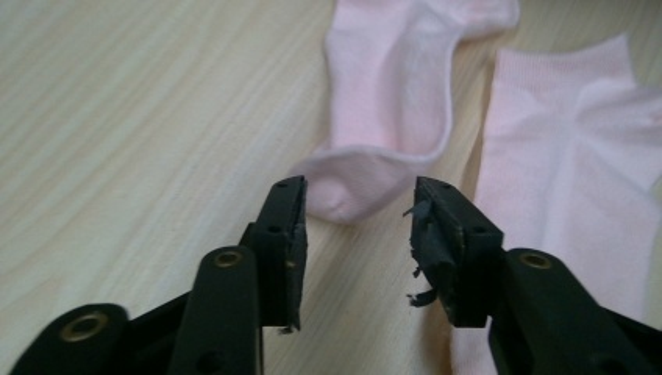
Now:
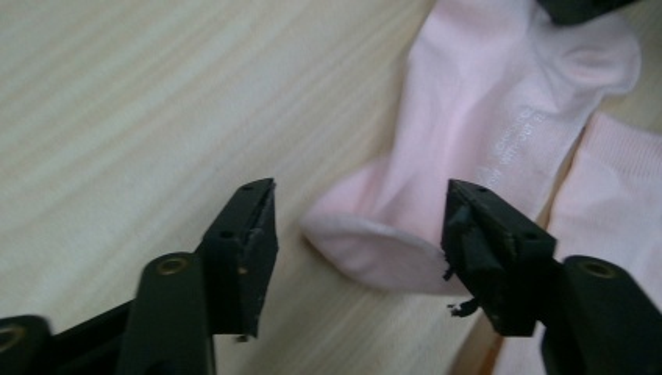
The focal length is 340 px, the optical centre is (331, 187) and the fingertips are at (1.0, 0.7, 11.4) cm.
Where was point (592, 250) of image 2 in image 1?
[523, 157]
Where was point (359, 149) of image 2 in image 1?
[309, 124]
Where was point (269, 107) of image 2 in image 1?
[227, 108]
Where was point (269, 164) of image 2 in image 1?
[236, 154]
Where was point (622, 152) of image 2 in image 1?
[528, 75]
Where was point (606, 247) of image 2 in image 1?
[533, 152]
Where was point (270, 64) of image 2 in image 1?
[222, 75]
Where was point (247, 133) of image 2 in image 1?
[213, 133]
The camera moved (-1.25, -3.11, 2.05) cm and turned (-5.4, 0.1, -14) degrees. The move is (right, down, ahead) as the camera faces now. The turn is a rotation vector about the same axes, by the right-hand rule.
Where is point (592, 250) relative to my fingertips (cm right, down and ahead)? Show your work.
In image 1: (523, 157)
Lens distortion: small
Without the rotation = (523, 157) rotated by (5.4, -0.1, 14) degrees = (529, 173)
Shift in y = 173 - 250 = -77 px
Pixels from centre = 173 - 187 = -14 px
Depth = (focal length * move down - pixels from centre * move ahead) / shift = (340 * (-3.11) - (-14) * 2.05) / (-77) = (-1057.4 - (-28.7)) / (-77) = -1028.7 / (-77) = 13.4 cm
Right of the camera = (x - centre x) * depth / focal length = (592 - 331) * 13.4 / 340 = 10.3 cm
Down from the camera = (y - centre y) * depth / focal length = (250 - 187) * 13.4 / 340 = 2.5 cm
Offset = (right, down, depth) - fingertips = (10.3, 2.5, 13.4) - (1.0, 0.7, 11.4) = (9.3, 1.8, 2.0) cm
Would the fingertips close on that exact spot? no
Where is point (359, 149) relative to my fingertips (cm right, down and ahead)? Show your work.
In image 1: (309, 124)
Lens distortion: small
Without the rotation = (309, 124) rotated by (5.4, -0.1, 14) degrees = (328, 87)
Shift in y = 87 - 149 = -62 px
Pixels from centre = 87 - 187 = -100 px
Depth = (focal length * move down - pixels from centre * move ahead) / shift = (340 * (-3.11) - (-100) * 2.05) / (-62) = (-1057.4 - (-205)) / (-62) = -852.4 / (-62) = 13.7 cm
Right of the camera = (x - centre x) * depth / focal length = (359 - 331) * 13.7 / 340 = 1.1 cm
Down from the camera = (y - centre y) * depth / focal length = (149 - 187) * 13.7 / 340 = -1.5 cm
Offset = (right, down, depth) - fingertips = (1.1, -1.5, 13.7) - (1.0, 0.7, 11.4) = (0.1, -2.2, 2.3) cm
Would the fingertips close on that exact spot? no
